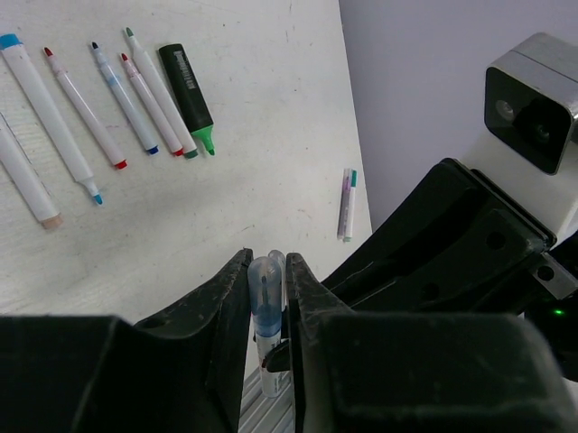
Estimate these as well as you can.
* **deeper of the spot at pixel column 266, row 198 and the spot at pixel column 119, row 167:** spot at pixel column 266, row 198
* **closer one (the spot at pixel column 440, row 23, the spot at pixel column 248, row 99):** spot at pixel column 248, row 99
* **camera range to the spot at pixel column 101, row 236 (centimetres):** 26
* **depth to the spot at pixel column 117, row 311 (centimetres):** 27
* **the spot at pixel column 282, row 45 depth (centimetres):** 45
* **the spot at pixel column 266, row 198 → the spot at pixel column 248, row 99 length (centimetres):** 11
* **direct distance the spot at pixel column 117, row 311–the spot at pixel column 282, row 45 (centimetres):** 37
